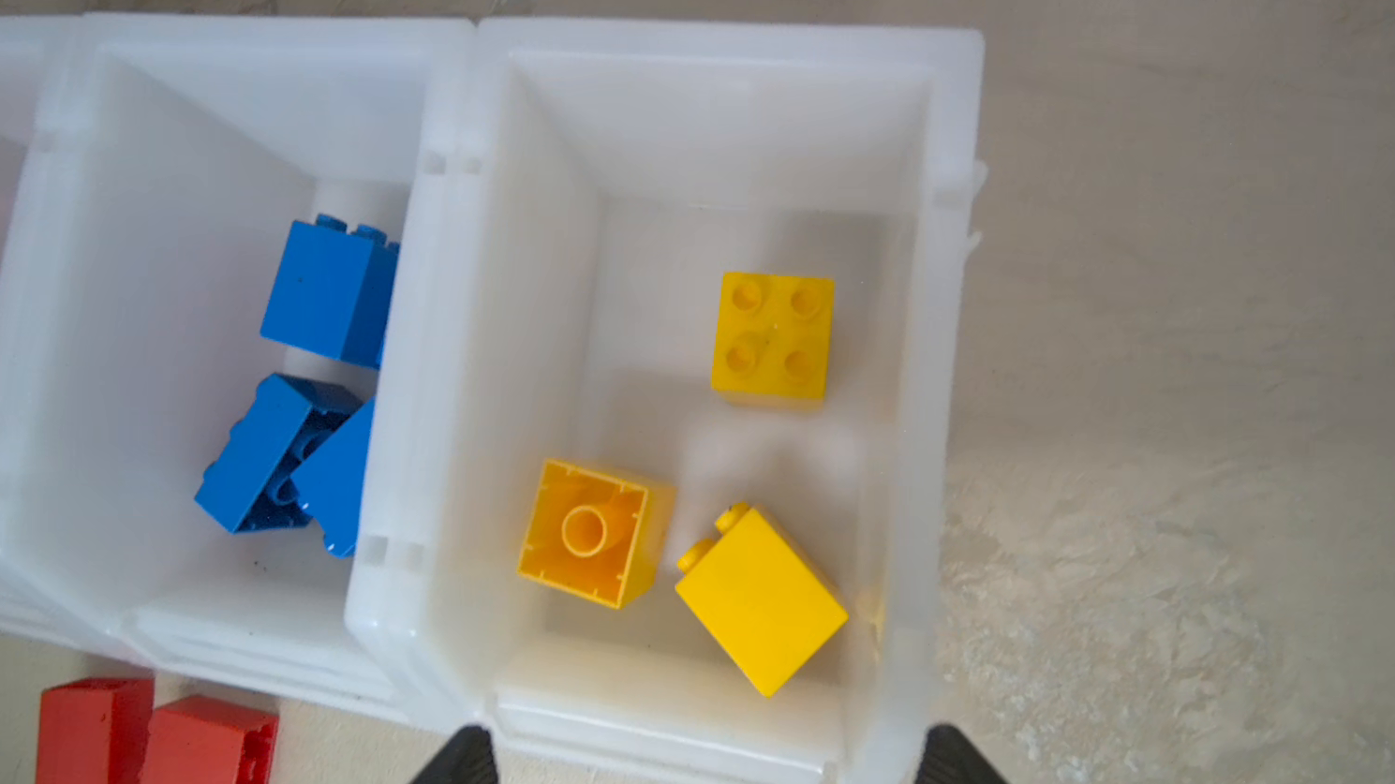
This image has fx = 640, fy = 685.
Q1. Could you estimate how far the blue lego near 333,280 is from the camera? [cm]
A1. About 20.8 cm

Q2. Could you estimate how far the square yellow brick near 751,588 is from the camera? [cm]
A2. About 17.7 cm

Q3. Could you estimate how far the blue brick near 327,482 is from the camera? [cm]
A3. About 20.1 cm

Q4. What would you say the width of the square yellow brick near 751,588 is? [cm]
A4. About 3.9 cm

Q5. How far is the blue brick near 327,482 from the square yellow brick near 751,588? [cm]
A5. About 13.7 cm

